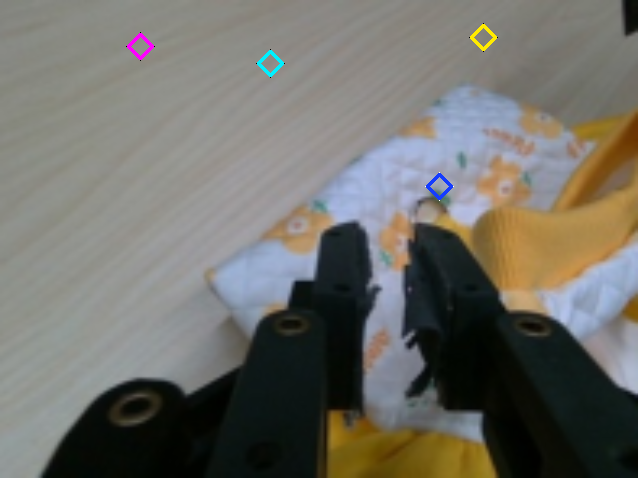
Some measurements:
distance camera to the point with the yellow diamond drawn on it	33.0 centimeters
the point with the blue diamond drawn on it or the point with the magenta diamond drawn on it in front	the point with the blue diamond drawn on it
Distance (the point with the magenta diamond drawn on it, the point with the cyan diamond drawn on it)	8.0 centimeters
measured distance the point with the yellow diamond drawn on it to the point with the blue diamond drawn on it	20.1 centimeters
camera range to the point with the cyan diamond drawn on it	28.2 centimeters
